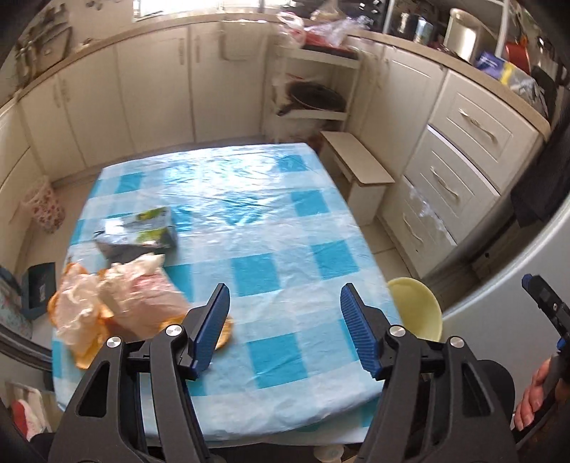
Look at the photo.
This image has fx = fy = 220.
Looking through the camera, the surface at column 325, row 256 is about 30.6 cm away.
Between the surface at column 375, row 250 and the surface at column 308, row 309, the one that lies farther from the camera is the surface at column 375, row 250.
The depth at the surface at column 195, row 139 is 105.4 cm.
The surface at column 445, row 303 is at a depth of 72.5 cm.
